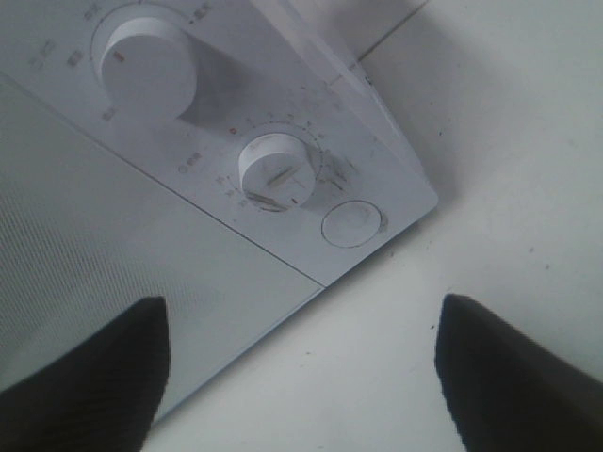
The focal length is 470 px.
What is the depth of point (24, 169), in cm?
22.0
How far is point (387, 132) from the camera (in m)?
0.279
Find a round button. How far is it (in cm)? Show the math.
Pixel: (352, 223)
Endpoints: (322, 224), (381, 224)
Span in the image = 381 - 322 = 59 px
Actual span ≈ 3.5 cm
Distance = focal length × actual span / span in the image = 470 × 3.5 / 59 = 27.9 cm
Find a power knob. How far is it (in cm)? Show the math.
Pixel: (277, 174)
Endpoints: (263, 135), (287, 209)
Span in the image = √((287 - 263)² + (209 - 135)²) = 78 px
Actual span ≈ 3.9 cm
Distance = focal length × actual span / span in the image = 470 × 3.9 / 78 = 23.5 cm
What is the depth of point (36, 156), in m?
0.217
